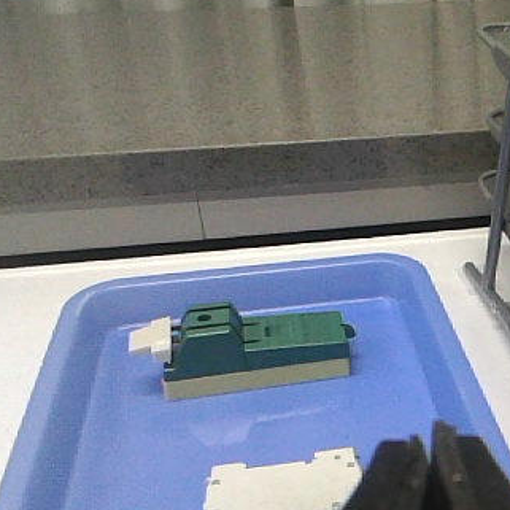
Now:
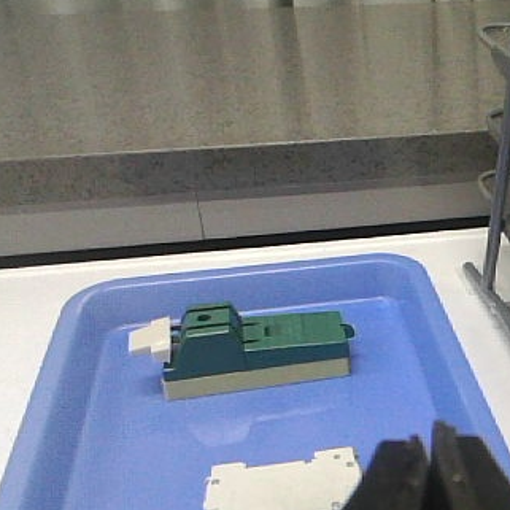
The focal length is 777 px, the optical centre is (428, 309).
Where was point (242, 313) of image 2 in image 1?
[242, 313]
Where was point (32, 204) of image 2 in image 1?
[32, 203]
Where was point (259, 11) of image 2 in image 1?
[260, 11]
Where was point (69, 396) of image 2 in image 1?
[69, 396]
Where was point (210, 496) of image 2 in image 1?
[210, 497]
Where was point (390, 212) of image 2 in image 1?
[390, 211]
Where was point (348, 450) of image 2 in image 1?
[349, 450]
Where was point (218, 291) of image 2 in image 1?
[218, 291]
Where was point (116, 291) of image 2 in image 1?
[116, 291]
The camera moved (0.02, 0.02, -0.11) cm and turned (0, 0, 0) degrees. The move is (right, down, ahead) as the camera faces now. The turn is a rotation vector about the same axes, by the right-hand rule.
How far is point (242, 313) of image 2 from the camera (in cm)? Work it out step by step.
In image 1: (242, 313)
Lens distortion: small
Corrected for the turn = (242, 313) rotated by (0, 0, 0) degrees = (242, 313)
Disparity in x = 242 - 242 = 0 px, too small to triangulate
Depth by eye: about 60.3 cm
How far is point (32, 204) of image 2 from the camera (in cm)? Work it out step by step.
In image 1: (32, 203)
Lens distortion: small
Corrected for the turn = (32, 203) rotated by (0, 0, 0) degrees = (32, 203)
Disparity in y = 203 - 204 = -1 px, too small to triangulate
Depth by eye: about 65.3 cm
